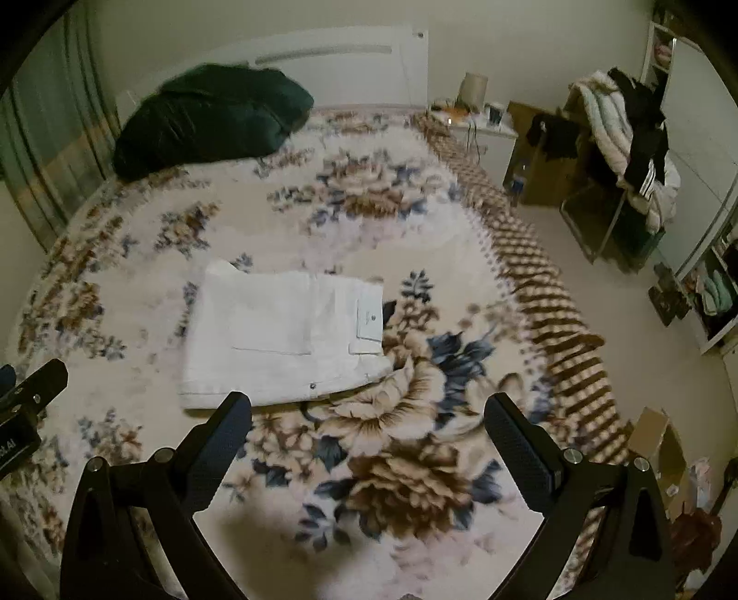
[INFO] relative depth pixel x=216, y=141 wrt pixel x=435, y=368: 33.6 centimeters
[INFO] pixel x=496, y=346 vs pixel x=510, y=153 nearer camera: pixel x=496, y=346
[INFO] pixel x=605, y=245 camera range: 111.9 centimeters
